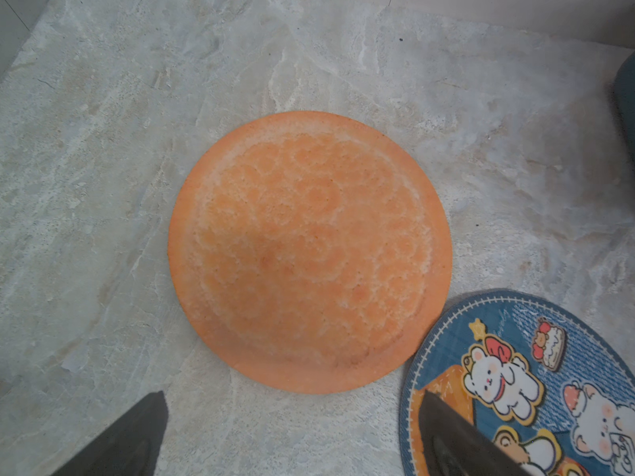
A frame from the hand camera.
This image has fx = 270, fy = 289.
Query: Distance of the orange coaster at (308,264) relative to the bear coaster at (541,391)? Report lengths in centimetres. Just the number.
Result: 17.7
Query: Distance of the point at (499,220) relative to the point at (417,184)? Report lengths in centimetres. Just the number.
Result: 7.3
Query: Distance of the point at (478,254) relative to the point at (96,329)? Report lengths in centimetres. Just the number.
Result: 27.7
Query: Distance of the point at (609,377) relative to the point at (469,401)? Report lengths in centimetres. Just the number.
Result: 10.5
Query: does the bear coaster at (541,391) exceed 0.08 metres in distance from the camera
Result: Yes.
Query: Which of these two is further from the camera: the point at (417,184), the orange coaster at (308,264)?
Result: point at (417,184)
